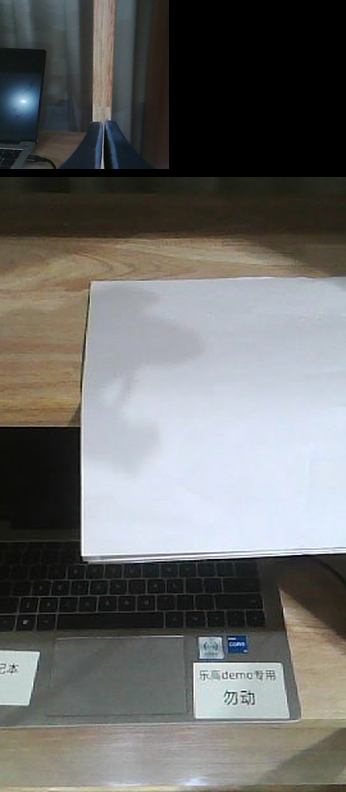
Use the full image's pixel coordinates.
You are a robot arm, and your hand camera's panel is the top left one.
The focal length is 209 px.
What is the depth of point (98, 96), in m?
0.216
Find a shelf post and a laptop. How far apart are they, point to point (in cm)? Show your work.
Shelf post: pixel (103, 53), depth ≈ 21.3 cm
Laptop: pixel (2, 100), depth ≈ 49.0 cm
Gap in the image plane ≈ 24.5 cm
Depth gap = 49.0 − 21.3 = 27.7 cm
Distance = √(gap in the image plane² + depth gap²) = √(24.5² + 27.7²) = 37.0 cm
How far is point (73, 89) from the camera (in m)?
0.616
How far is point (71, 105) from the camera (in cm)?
62.6
